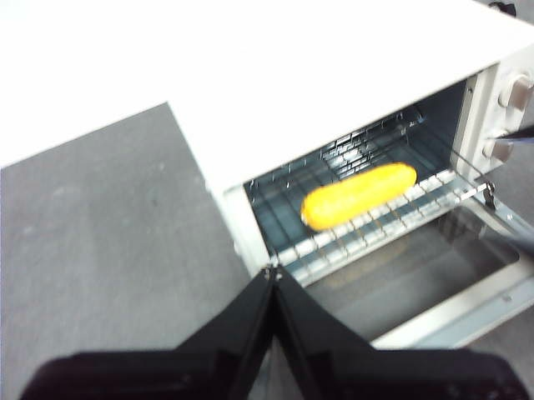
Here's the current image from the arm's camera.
Longest side of the corn — how long?
13.6 centimetres
how wide the corn is?
4.1 centimetres
How far into the scene is the corn, counting from the camera?
39.9 centimetres
